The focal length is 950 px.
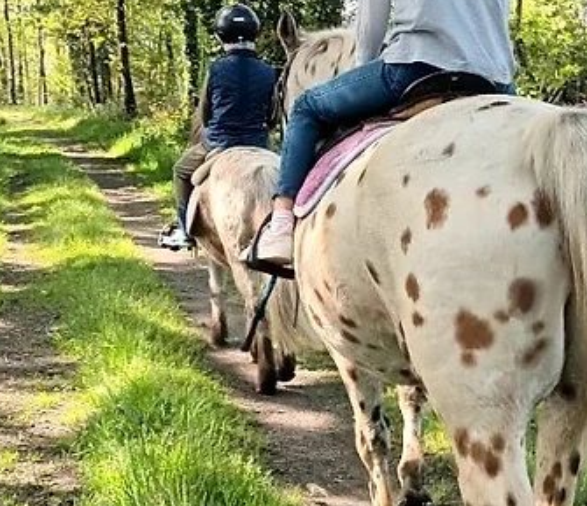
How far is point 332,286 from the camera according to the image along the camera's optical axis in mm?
3703

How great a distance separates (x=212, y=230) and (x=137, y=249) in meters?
3.70

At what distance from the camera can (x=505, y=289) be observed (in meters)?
2.73

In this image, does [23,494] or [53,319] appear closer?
[23,494]

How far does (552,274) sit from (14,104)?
54.3m

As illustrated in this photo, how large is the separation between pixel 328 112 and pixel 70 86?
53.6 metres

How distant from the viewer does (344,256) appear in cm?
355

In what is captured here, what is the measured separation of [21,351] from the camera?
7508mm

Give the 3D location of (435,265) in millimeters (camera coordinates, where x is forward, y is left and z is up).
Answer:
(2881, -435, -38)

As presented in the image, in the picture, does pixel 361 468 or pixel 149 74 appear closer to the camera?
pixel 361 468

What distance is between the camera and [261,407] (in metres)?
6.44

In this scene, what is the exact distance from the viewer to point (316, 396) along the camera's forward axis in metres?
6.73

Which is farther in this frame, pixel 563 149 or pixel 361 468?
pixel 361 468

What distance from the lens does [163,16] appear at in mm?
31074

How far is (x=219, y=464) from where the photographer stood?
477 cm

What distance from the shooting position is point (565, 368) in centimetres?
296

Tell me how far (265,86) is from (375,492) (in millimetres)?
5104

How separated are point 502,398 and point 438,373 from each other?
23 cm

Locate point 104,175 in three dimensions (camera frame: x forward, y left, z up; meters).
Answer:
(18.62, 3.50, 1.43)

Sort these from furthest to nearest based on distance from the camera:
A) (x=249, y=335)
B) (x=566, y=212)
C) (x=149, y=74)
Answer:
(x=149, y=74) > (x=249, y=335) > (x=566, y=212)

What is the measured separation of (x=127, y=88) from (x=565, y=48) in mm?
12177

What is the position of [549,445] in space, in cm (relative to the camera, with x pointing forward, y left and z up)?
(324, -90, -68)

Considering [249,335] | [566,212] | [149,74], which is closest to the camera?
[566,212]
